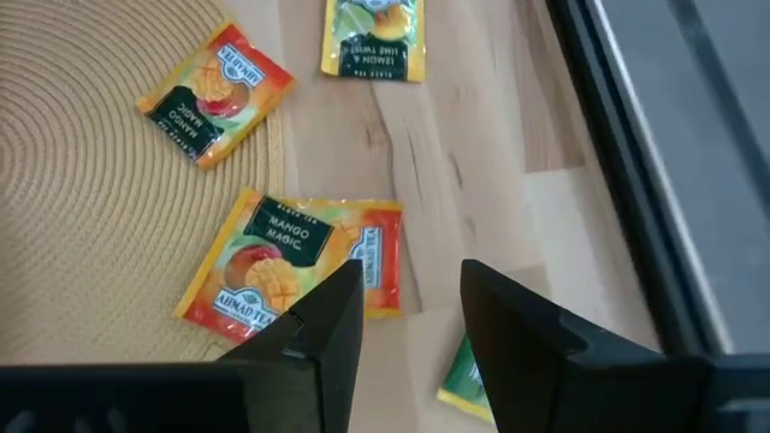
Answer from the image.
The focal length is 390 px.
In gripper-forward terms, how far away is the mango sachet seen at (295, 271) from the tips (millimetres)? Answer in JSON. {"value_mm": 87}
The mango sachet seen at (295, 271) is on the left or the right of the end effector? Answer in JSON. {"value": "left"}
